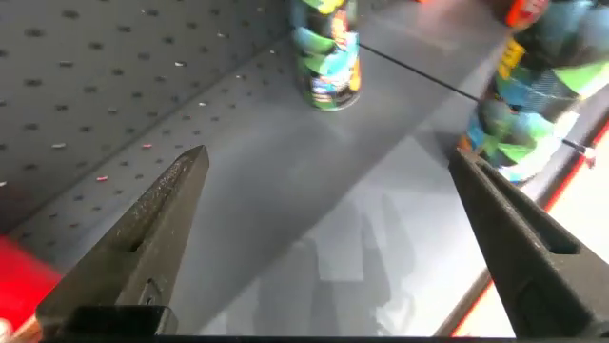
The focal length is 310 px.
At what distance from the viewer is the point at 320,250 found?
0.265 metres

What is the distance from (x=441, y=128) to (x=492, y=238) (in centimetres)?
24.4

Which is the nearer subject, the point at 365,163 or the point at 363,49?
the point at 365,163

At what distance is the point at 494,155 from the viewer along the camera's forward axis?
0.233m

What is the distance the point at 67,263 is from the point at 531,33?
0.401 meters

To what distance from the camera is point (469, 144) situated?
0.251 meters

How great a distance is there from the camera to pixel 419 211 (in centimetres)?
27.1

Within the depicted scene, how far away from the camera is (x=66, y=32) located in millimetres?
220

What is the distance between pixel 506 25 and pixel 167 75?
409 mm

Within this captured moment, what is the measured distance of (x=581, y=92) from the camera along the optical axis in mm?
173

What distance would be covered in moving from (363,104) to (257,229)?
7.06 inches

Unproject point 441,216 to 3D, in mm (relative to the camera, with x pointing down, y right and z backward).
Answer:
(36, 116, -266)

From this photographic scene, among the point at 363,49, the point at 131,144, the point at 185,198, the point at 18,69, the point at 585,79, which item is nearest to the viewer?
the point at 185,198

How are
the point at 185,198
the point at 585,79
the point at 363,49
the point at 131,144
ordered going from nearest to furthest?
the point at 185,198 → the point at 585,79 → the point at 131,144 → the point at 363,49

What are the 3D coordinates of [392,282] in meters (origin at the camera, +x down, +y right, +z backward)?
(0.084, 0.068, -0.242)

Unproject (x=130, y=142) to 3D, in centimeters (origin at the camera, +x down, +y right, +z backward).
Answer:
(-2.9, -16.2, -29.5)

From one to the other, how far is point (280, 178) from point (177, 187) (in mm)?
208

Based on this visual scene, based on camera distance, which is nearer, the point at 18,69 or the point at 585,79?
the point at 585,79

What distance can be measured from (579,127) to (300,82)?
0.288m

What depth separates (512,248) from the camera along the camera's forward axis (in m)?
0.089

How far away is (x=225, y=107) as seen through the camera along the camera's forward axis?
1.145 ft

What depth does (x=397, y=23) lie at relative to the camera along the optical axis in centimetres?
43.0

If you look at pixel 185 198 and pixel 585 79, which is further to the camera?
pixel 585 79
